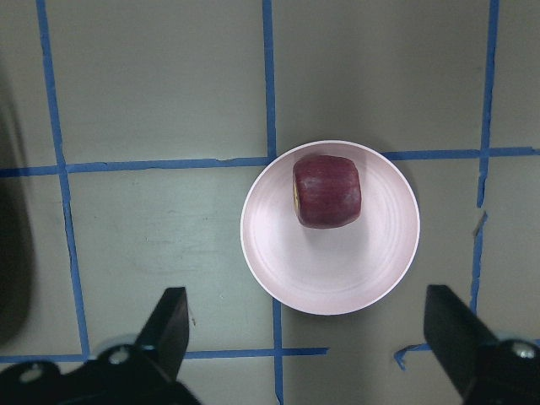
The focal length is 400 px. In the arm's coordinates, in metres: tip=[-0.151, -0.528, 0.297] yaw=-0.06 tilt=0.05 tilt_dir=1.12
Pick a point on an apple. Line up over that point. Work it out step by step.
Apple: pixel (325, 180)
Spot straight below the gripper: (287, 194)
Gap right in the picture ≈ 0.036 m
Gap up in the picture ≈ 0.021 m
Picture right, in the arm's axes = (cos(yaw), sin(yaw)) = (cos(-0.06), sin(-0.06)) = (0.998, -0.060)
Picture up, in the arm's axes = (-sin(yaw), cos(yaw)) = (0.060, 0.998)
Move = gap right × picture right + gap up × picture up = 0.036 × (0.998, -0.060) + 0.021 × (0.060, 0.998) = (0.037, 0.019) m
Goal = tip + move = (-0.151, -0.528) + (0.037, 0.019) = (-0.114, -0.509) m
Length of the move = √(0.037² + 0.019²) = 0.042 m
Lined up before the move (within 0.02 m)? 0.042 ≥ 0.02, so no
